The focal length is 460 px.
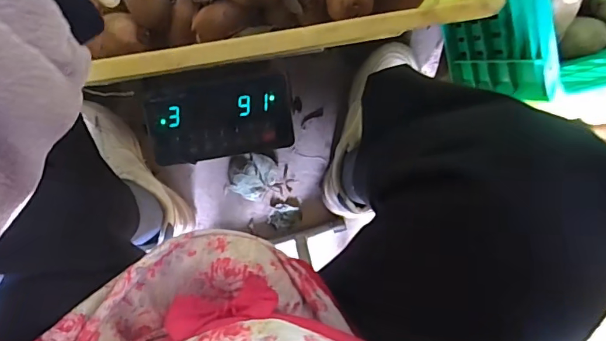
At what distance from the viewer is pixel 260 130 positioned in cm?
62.3

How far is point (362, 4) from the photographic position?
0.40m

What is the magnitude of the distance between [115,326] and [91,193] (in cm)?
11.4

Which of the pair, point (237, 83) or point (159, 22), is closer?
point (159, 22)

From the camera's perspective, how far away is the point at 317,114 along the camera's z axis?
0.72 meters

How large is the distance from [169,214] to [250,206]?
14.1 cm

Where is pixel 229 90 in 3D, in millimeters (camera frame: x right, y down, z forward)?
(-98, -106, 600)

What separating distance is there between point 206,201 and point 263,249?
38.1 cm

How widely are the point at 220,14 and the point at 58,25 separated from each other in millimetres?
286

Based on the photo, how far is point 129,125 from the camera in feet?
2.27

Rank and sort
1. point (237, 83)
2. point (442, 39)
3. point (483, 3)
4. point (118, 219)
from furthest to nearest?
1. point (442, 39)
2. point (237, 83)
3. point (118, 219)
4. point (483, 3)

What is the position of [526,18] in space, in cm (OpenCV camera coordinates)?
(23.0, -15.8, 47.8)

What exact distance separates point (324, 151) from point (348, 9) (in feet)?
1.13

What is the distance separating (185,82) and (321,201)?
0.958 ft

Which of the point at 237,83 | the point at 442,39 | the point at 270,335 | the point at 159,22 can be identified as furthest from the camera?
the point at 442,39

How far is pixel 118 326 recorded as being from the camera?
353mm

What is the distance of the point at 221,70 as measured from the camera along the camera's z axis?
1.930 feet

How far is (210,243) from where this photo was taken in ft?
1.19

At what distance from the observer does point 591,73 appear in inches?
21.04

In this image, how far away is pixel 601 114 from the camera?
58.7 cm

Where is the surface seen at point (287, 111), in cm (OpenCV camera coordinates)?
(-2.2, -8.0, 62.0)

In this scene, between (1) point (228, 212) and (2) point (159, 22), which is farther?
(1) point (228, 212)
